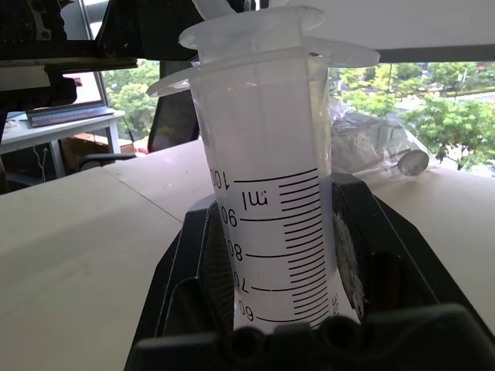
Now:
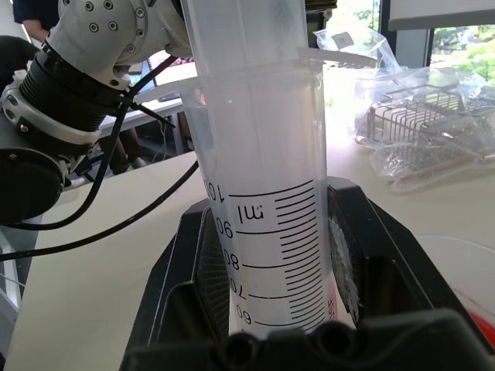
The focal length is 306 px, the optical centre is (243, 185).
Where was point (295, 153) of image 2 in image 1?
moved
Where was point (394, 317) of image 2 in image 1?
on the gripper
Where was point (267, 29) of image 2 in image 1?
moved
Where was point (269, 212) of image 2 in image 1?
moved
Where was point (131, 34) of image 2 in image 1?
out of view
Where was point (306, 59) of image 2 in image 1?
moved
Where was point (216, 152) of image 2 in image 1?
moved
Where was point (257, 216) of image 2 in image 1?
moved
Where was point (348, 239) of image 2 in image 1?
on the gripper
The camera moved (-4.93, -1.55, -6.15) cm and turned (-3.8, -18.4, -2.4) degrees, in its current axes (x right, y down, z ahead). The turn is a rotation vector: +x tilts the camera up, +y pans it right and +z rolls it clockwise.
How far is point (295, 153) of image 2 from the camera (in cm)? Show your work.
In image 1: it moved, so can't triangulate
Depth by eye ≈ 7.3 cm
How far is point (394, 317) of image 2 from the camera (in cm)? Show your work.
In image 1: it moves with the camera, so can't triangulate
Depth by eye ≈ 6.1 cm
